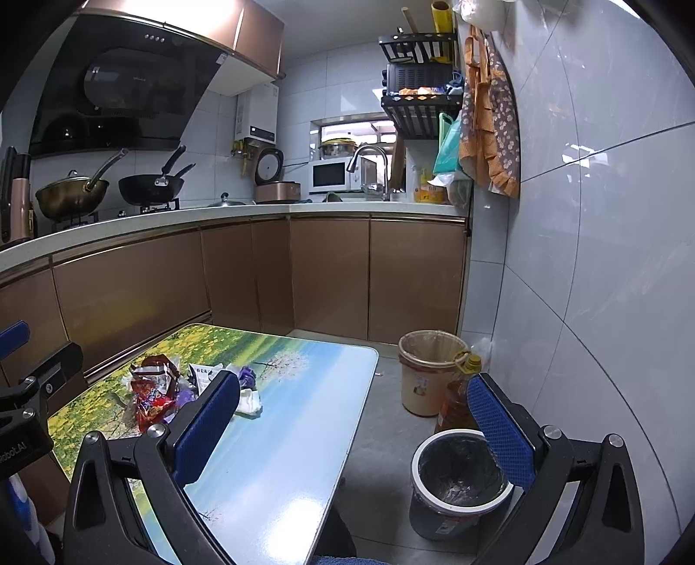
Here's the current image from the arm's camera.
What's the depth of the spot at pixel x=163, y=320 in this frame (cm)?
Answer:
71.0 centimetres, roughly.
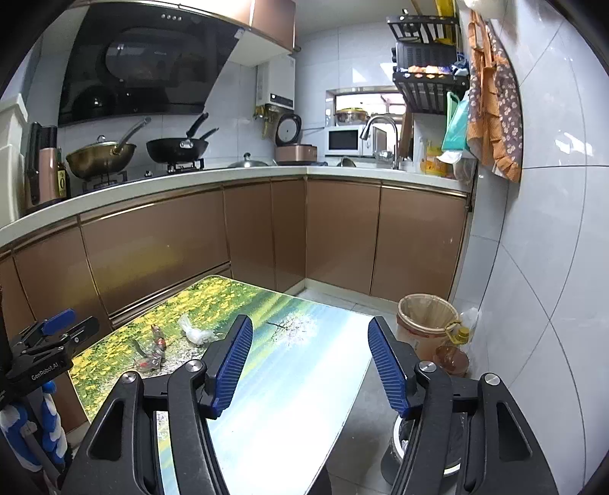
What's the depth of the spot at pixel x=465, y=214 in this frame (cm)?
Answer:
91.3 centimetres, roughly.
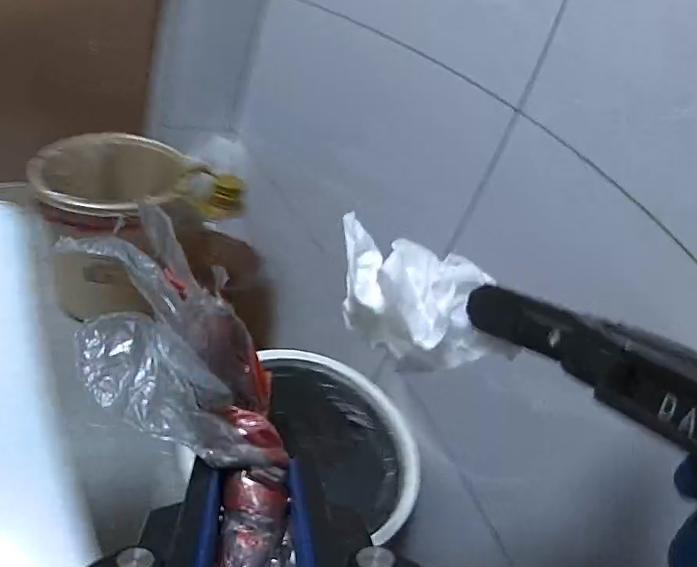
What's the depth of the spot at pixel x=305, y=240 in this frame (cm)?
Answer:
68.1 centimetres, roughly.
